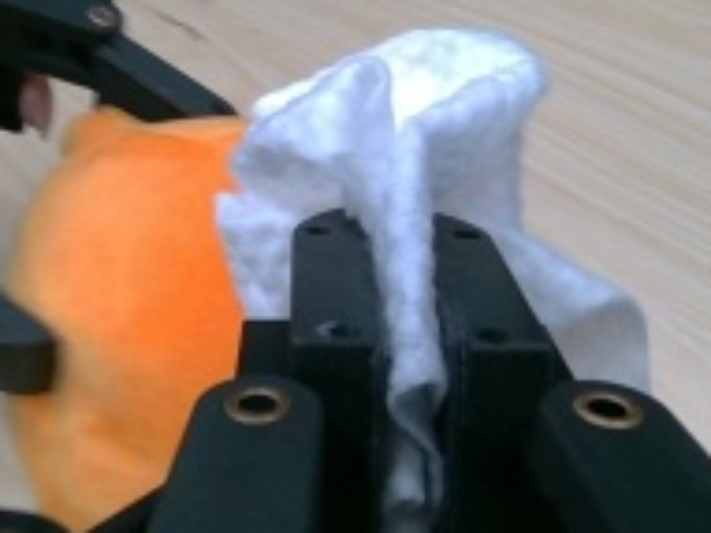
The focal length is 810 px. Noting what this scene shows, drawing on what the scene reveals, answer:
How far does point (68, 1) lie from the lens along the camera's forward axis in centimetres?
17.8

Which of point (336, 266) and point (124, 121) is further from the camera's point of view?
point (124, 121)

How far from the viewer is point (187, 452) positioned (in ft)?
0.20

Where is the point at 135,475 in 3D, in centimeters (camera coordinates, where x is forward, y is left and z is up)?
(11.3, 3.1, -2.9)

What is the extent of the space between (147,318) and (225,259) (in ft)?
0.05

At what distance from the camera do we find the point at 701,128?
330 mm

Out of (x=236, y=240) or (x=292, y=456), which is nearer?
(x=292, y=456)

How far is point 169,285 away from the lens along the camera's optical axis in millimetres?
119

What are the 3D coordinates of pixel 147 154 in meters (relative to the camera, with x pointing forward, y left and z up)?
(0.138, 0.036, 0.020)

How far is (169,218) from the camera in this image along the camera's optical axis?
127 mm

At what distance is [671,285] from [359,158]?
8.25 inches

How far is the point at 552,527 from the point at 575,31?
35.4 centimetres

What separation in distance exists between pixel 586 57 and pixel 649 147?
0.215 feet

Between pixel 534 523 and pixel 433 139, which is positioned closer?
pixel 534 523

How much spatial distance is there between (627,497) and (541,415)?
0.01 metres

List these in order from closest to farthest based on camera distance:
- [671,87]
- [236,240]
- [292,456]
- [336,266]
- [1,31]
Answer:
[292,456]
[336,266]
[236,240]
[1,31]
[671,87]

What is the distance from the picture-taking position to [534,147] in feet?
1.09

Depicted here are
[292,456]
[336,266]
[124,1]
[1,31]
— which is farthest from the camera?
[124,1]

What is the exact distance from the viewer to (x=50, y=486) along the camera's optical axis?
12.3 cm

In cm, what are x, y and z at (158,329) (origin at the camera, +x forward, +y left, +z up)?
(11.6, 2.9, -0.9)

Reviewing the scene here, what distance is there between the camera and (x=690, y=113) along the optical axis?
33.8cm

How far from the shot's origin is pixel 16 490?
0.24 metres

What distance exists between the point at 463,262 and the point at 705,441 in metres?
0.18
